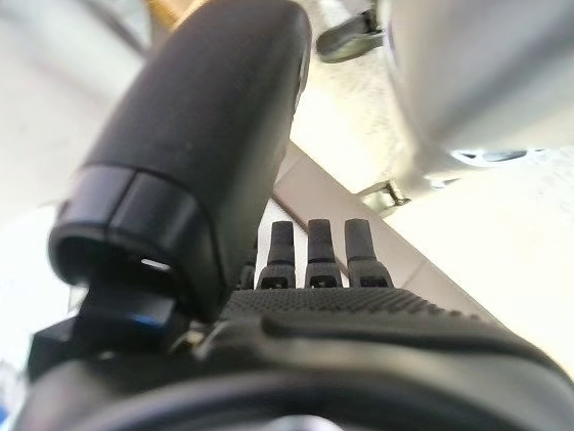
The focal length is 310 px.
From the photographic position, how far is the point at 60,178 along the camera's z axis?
36.4cm

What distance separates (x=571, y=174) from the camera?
0.58 m

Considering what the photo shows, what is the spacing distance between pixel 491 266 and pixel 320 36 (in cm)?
57.7

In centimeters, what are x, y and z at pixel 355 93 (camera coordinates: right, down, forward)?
(14.3, -25.5, 65.1)

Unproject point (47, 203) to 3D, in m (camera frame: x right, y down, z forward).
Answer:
(-0.281, -0.014, 0.350)

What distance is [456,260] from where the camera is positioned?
0.64 meters

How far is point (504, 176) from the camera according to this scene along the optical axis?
1.974 ft

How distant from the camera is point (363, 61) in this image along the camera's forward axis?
2.109ft

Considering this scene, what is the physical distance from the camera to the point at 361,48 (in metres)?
0.62

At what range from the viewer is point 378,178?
25.77 inches

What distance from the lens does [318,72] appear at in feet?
2.19

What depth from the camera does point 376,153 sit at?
650 millimetres

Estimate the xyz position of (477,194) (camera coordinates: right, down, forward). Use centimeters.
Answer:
(36.8, -4.2, 61.7)
